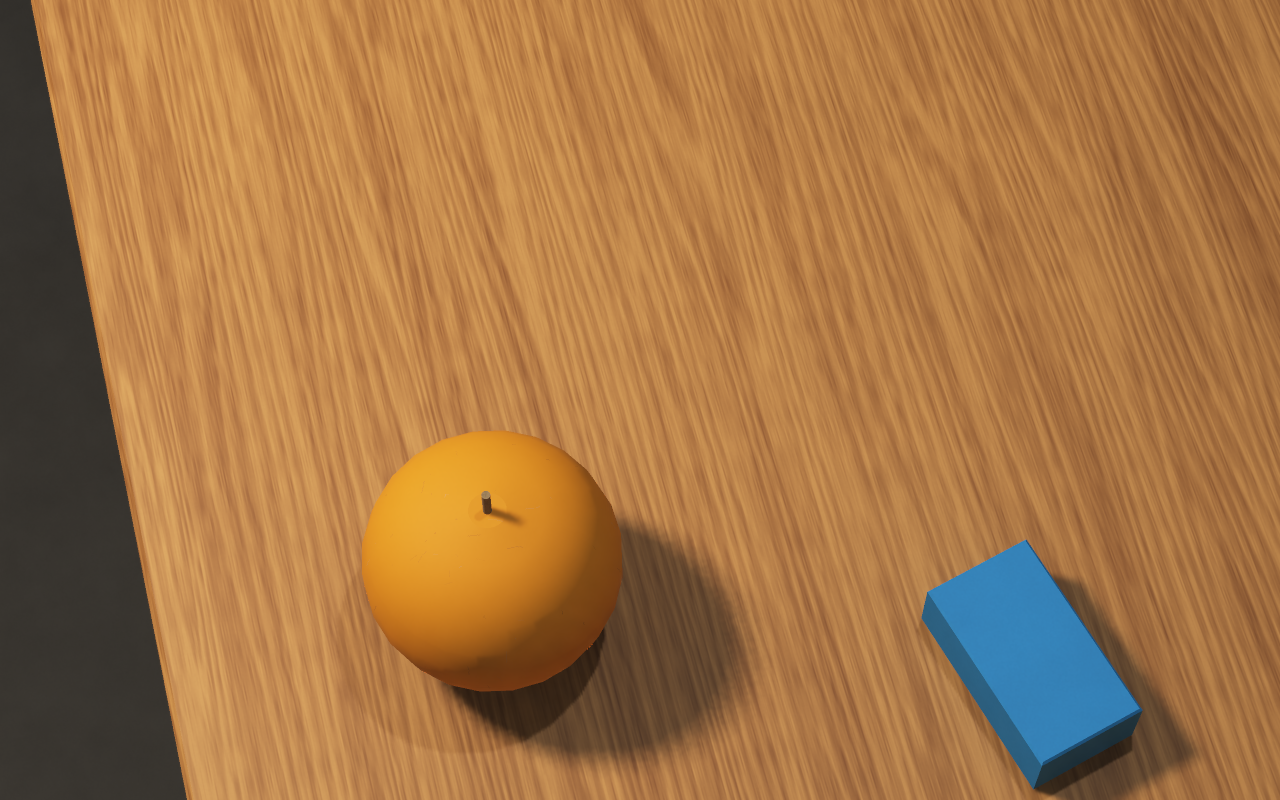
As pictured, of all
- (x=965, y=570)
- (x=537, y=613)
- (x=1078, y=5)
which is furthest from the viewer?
(x=1078, y=5)

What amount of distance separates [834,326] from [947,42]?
0.373 ft

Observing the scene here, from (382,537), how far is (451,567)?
26 mm

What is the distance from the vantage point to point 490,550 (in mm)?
810

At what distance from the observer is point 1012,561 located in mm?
860

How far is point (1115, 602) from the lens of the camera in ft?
2.878

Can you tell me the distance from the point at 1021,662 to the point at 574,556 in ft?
0.443

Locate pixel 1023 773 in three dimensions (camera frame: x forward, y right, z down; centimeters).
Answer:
(85.1, 11.1, 10.8)

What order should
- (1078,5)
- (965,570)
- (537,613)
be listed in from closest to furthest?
(537,613), (965,570), (1078,5)

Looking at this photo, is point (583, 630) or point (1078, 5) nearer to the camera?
point (583, 630)

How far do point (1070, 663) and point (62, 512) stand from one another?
88.8cm

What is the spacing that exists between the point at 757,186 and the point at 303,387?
0.523 feet

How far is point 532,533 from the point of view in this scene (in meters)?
0.813

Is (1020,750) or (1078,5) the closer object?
(1020,750)

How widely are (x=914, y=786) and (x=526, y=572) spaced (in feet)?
0.441

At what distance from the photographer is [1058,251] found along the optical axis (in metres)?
0.931

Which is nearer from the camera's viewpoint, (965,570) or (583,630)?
(583,630)

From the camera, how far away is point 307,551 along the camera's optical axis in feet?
2.900

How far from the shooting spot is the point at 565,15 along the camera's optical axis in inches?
38.24

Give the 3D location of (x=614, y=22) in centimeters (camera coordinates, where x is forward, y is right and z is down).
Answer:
(97.0, -0.8, -12.5)

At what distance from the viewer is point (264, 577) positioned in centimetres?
88.0

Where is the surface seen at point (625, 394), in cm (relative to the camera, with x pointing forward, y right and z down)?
(90.8, -0.4, -0.2)

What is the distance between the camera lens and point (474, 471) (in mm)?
821
